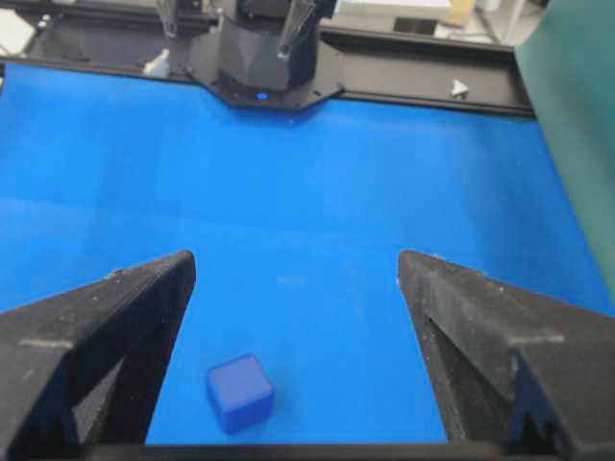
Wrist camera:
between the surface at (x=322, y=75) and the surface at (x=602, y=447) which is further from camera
the surface at (x=322, y=75)
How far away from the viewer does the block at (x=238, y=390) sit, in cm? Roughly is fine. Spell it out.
forty-five centimetres
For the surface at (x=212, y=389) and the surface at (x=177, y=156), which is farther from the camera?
the surface at (x=177, y=156)
